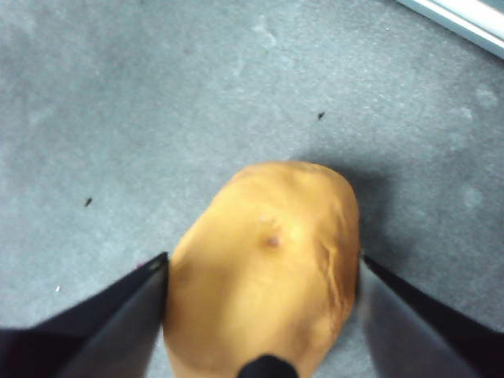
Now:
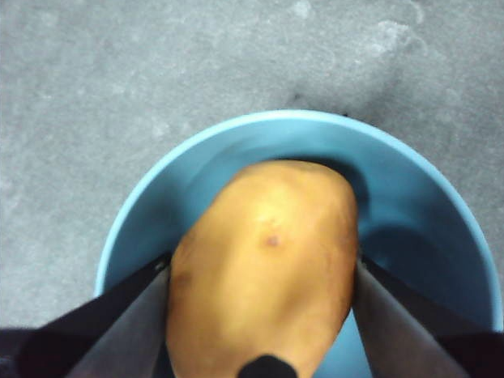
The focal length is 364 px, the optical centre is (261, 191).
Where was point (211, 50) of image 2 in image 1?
out of view
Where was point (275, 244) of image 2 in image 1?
moved
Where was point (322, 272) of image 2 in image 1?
moved
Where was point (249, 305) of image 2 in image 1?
moved
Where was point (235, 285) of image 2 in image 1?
moved
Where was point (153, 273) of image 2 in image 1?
on the gripper
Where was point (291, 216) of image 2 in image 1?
moved
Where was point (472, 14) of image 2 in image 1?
out of view
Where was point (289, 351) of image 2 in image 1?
moved
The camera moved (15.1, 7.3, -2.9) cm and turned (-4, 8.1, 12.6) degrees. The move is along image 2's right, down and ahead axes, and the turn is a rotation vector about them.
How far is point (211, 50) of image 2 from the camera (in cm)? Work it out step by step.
Same point in image 1: out of view, so can't triangulate
Estimated depth ~ 17.7 cm
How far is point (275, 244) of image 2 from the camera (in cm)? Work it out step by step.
Same point in image 1: it moved, so can't triangulate
Estimated depth ~ 10.1 cm
